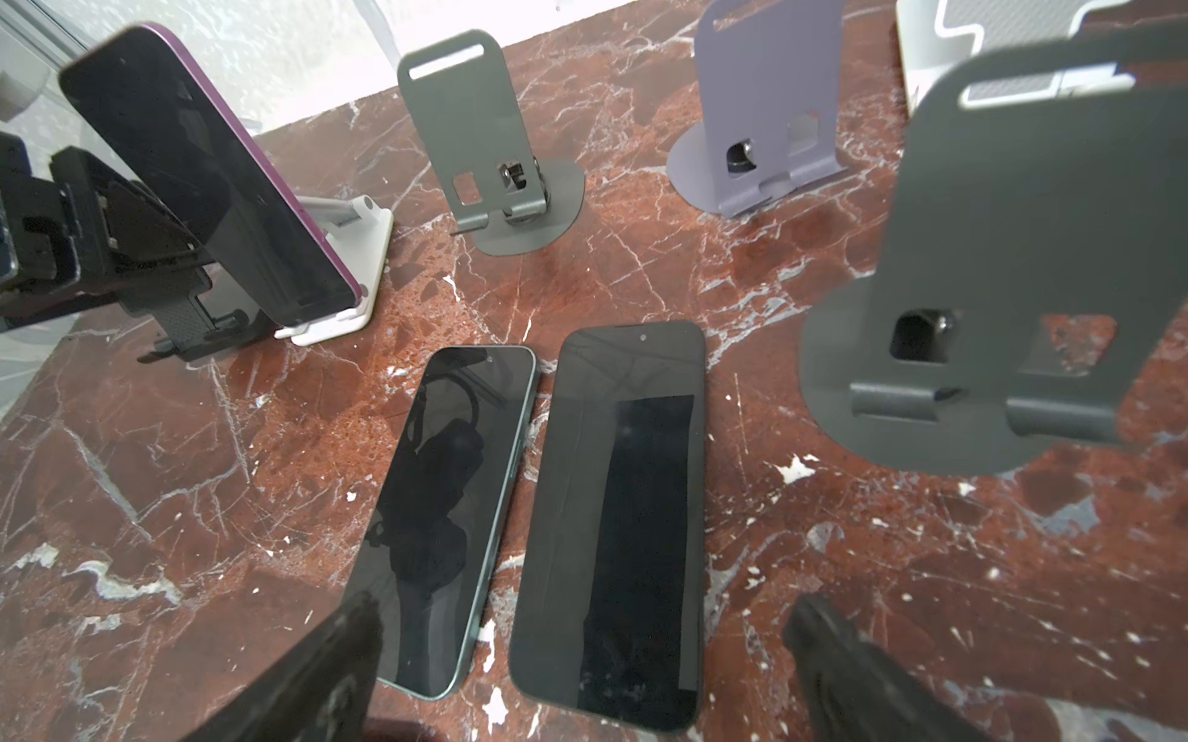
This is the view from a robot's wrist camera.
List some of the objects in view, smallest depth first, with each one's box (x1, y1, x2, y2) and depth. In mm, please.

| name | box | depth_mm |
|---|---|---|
| dark gray phone stand | [799, 22, 1188, 475] | 96 |
| black smartphone | [509, 322, 705, 733] | 154 |
| purple phone stand | [667, 0, 842, 217] | 179 |
| black smartphone | [344, 346, 538, 700] | 190 |
| black smartphone | [59, 23, 363, 326] | 200 |
| dark gray phone stand | [397, 30, 585, 256] | 210 |
| white phone stand | [275, 196, 394, 346] | 329 |

